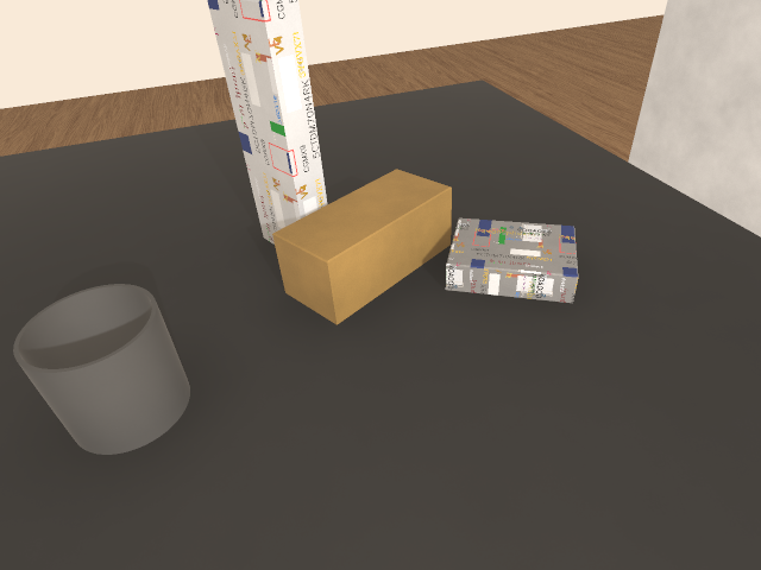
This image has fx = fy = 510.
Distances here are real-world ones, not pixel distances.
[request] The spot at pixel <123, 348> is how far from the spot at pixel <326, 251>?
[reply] about 0.107 m
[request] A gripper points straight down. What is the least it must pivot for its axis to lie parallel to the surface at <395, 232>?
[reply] about 0°
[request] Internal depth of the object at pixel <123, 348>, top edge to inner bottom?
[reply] about 0.047 m
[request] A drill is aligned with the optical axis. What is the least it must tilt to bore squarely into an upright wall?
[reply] about 37°
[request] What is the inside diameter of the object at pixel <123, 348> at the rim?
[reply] about 0.052 m
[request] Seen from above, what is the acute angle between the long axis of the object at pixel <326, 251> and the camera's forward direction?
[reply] about 46°
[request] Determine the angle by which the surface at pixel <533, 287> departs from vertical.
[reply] about 0°
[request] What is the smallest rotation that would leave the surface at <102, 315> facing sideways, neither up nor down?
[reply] about 1°
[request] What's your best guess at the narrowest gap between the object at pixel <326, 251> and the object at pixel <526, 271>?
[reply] about 0.004 m
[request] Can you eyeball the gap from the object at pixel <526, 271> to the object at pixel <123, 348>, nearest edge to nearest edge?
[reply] about 0.150 m
